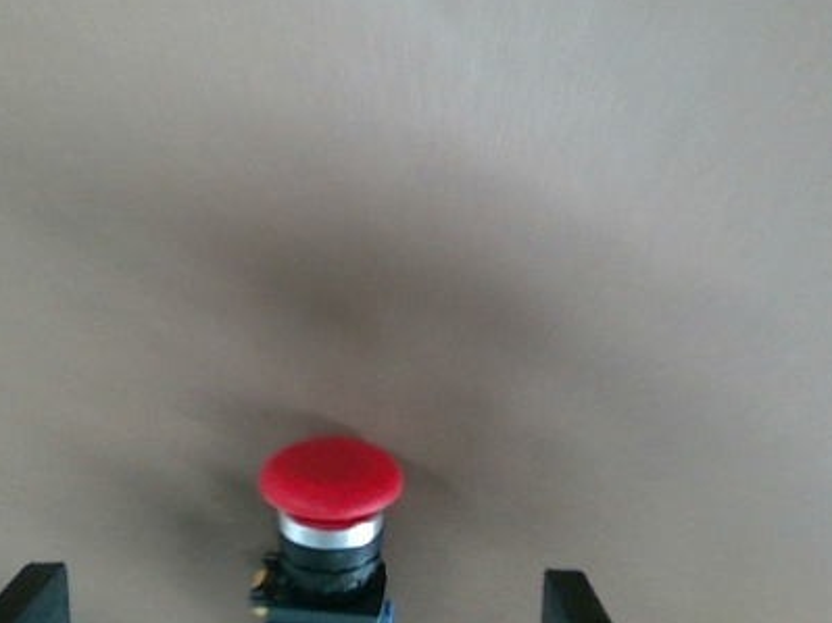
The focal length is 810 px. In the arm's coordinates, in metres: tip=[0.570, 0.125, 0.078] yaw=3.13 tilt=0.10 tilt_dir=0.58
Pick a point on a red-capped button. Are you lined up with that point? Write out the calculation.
Red-capped button: pixel (330, 584)
Spot straight below the gripper: (337, 495)
Gap right in the picture: about -0.003 m
Gap up in the picture: about -0.026 m
Picture right, in the arm's axes = (cos(yaw), sin(yaw)) = (cos(3.13), sin(3.13)) = (-1.000, 0.012)
Picture up, in the arm's axes = (-sin(yaw), cos(yaw)) = (-0.012, -1.000)
Move = gap right * picture right + gap up * picture up = -0.003 * (-1.000, 0.012) + (-0.026) * (-0.012, -1.000) = (0.003, 0.026) m
Target = tip + move = (0.570, 0.125) + (0.003, 0.026) = (0.573, 0.151) m
Distance to move = sqrt(0.003^2 + 0.026^2) = 0.026 m
Lined up (within 0.02 m)? 0.026 >= 0.02, so no
